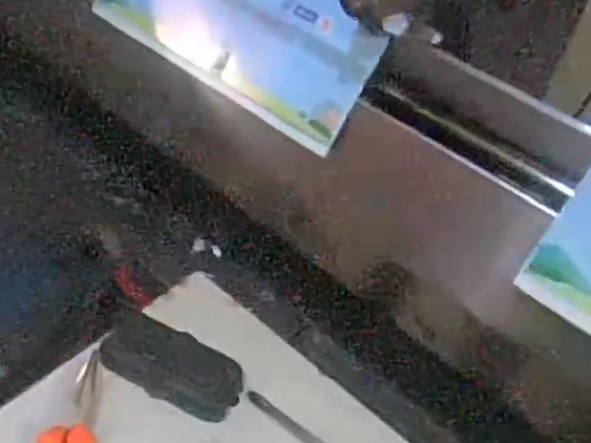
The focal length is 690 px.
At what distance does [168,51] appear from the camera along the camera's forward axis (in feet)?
2.259

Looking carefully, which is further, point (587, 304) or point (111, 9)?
point (111, 9)

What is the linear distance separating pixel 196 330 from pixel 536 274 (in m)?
0.255

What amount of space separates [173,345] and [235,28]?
0.982ft

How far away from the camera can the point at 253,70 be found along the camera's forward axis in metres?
0.636

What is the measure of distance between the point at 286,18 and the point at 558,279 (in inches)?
12.20

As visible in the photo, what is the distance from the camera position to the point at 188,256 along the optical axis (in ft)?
2.603

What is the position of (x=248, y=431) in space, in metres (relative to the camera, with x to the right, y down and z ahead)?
(-0.035, 0.152, 0.494)

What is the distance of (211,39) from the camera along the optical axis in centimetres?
66.1

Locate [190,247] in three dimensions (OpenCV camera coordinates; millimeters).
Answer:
(-123, 30, 796)

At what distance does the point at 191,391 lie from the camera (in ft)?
1.671

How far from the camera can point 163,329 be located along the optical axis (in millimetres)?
535

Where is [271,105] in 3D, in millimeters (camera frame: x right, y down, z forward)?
(-23, -104, 624)

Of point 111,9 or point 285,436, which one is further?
point 111,9

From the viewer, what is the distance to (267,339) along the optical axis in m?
0.550

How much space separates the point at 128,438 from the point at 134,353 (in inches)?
2.71

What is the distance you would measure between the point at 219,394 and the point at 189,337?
52 mm

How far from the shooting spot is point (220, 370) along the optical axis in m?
0.521

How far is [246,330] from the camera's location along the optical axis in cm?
55.2

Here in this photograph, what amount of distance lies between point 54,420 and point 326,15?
38.5 cm
